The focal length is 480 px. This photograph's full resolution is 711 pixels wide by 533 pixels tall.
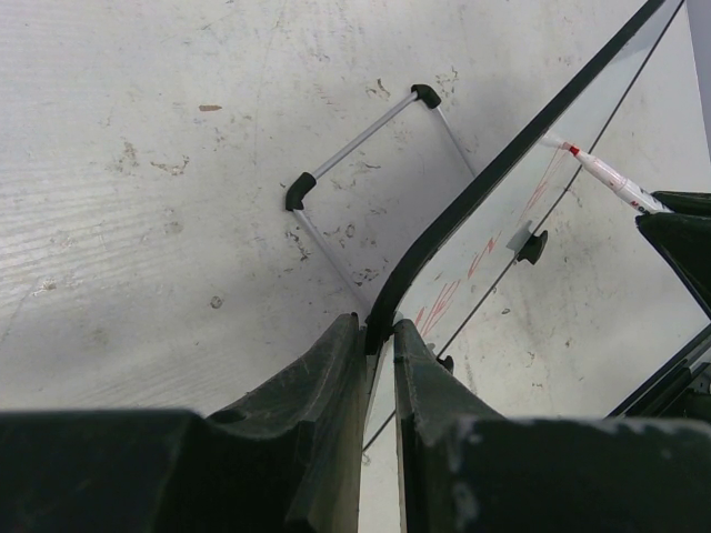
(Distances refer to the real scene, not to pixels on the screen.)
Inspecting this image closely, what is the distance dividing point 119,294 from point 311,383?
0.191 m

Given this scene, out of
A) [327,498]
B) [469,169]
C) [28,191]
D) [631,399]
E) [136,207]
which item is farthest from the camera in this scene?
[631,399]

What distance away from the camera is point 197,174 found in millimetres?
272

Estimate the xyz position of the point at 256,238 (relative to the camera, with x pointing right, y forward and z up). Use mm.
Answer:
(-57, 288, 17)

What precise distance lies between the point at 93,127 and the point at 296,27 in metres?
0.139

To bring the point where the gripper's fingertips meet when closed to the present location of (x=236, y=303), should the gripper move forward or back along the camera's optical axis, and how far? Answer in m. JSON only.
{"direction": "forward", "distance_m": 0.130}

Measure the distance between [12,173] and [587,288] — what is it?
46.6cm

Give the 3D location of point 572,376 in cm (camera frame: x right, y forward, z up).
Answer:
(21.3, 45.2, -10.8)

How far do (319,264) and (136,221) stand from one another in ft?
0.351

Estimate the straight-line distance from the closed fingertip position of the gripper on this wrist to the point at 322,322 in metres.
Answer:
0.163

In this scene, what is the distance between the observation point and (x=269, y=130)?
296mm

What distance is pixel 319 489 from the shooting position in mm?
68

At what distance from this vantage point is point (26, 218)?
23.0cm

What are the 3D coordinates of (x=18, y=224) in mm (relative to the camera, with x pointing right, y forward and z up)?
(-152, 228, 19)

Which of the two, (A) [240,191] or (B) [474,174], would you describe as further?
(B) [474,174]

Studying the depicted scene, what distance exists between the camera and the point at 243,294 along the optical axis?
28.2 centimetres

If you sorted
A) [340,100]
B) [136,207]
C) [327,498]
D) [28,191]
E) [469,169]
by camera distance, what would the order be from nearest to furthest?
1. [327,498]
2. [28,191]
3. [136,207]
4. [340,100]
5. [469,169]

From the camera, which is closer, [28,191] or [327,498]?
[327,498]

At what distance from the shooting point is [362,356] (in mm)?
128

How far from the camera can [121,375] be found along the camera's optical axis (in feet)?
0.809

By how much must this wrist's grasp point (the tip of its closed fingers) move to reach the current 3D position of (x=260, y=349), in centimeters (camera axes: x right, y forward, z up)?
(-6.2, 13.6, -3.0)

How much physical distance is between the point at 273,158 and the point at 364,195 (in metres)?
0.068

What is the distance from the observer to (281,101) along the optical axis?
0.302 m

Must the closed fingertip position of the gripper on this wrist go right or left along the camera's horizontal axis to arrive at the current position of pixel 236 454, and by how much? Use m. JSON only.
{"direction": "left", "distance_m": 0.018}

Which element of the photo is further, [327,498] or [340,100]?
[340,100]

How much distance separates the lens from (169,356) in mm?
259

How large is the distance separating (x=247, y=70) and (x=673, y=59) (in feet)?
1.999
